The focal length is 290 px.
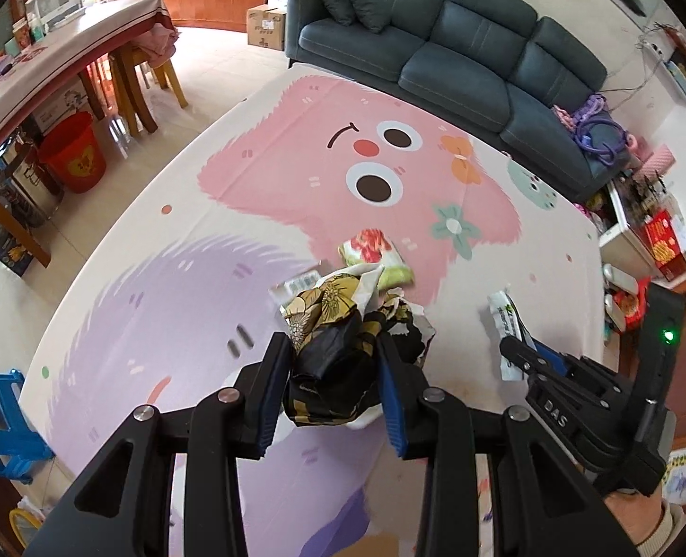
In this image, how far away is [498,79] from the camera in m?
1.375

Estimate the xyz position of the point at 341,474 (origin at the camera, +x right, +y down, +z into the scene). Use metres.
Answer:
(0.000, 0.162, 0.201)

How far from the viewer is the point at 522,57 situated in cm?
125.5

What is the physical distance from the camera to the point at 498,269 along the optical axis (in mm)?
315

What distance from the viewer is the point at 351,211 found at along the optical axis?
306mm

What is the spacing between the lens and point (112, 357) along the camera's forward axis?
7.73 inches

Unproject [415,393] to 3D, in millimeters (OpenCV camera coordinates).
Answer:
(23, 36, 84)

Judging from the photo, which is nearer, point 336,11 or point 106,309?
point 106,309

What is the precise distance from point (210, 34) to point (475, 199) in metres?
2.850

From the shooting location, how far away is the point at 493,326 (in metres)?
0.283

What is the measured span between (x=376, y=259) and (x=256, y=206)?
0.445 feet

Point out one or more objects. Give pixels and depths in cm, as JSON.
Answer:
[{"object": "crumpled floral wrapper", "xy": [341, 343], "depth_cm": 11.1}, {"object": "play mat", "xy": [152, 324], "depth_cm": 21.8}]

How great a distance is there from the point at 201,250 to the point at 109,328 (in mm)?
123

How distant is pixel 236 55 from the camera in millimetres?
1573

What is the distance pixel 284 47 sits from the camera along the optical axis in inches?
64.36

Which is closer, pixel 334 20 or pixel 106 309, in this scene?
pixel 106 309

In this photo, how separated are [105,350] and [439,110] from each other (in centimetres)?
159.3

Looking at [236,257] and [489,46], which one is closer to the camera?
[236,257]
